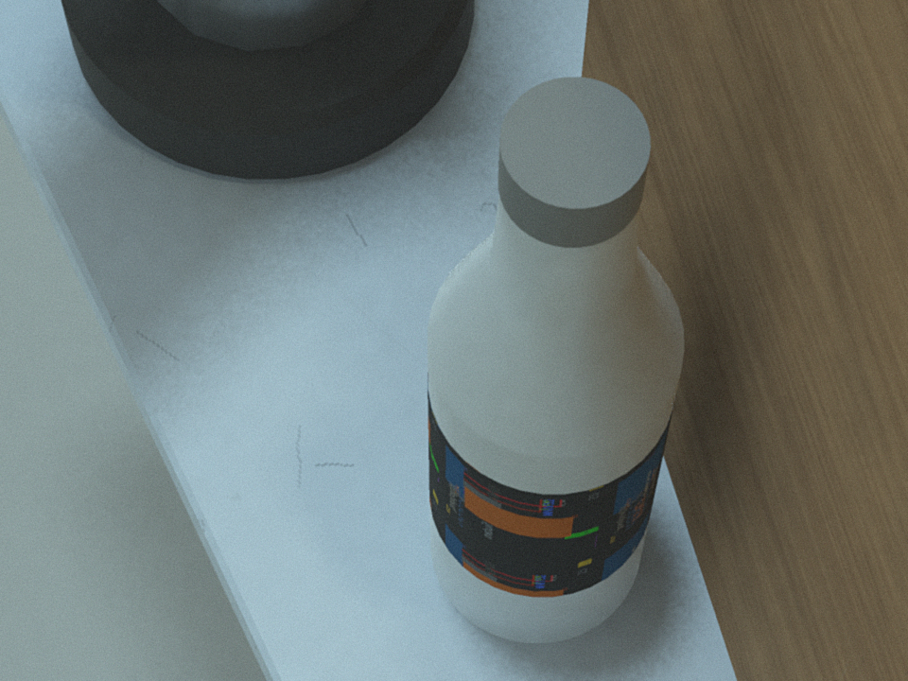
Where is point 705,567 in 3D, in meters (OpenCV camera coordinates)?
(0.070, 0.064, 0.686)

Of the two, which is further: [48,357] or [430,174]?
[48,357]

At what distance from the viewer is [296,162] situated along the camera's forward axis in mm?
732

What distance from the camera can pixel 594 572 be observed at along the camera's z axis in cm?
63.9

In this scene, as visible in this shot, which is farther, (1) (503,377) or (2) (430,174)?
(2) (430,174)

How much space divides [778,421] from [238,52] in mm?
238

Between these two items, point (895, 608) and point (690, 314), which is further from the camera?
point (690, 314)

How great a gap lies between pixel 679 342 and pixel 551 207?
0.310ft

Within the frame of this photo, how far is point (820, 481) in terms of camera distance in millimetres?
534

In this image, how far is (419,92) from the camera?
734 millimetres

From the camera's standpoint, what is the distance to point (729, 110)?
0.535 metres

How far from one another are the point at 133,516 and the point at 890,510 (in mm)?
1049

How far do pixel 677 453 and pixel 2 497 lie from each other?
0.882 meters

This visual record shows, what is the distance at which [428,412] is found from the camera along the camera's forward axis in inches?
23.64

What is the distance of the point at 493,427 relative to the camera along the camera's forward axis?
21.93 inches

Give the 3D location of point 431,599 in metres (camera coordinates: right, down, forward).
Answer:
(-0.006, 0.073, 0.689)

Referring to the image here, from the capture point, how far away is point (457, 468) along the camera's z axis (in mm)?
593
